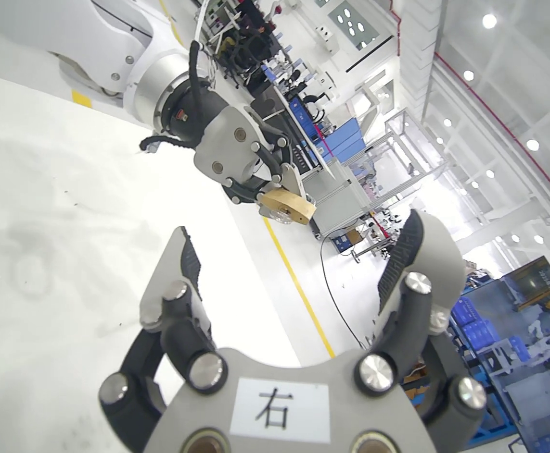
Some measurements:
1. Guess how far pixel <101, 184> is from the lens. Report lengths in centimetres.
Depth: 37.8 centimetres.
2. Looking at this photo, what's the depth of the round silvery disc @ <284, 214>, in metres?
Looks like 0.215 metres.
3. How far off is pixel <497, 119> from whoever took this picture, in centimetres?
Roughly 397.7 centimetres from the viewpoint.
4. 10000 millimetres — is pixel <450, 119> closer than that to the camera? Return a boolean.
True
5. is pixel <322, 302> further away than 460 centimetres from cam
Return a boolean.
False
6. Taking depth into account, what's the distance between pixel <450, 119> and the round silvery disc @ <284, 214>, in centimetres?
~724.2 centimetres
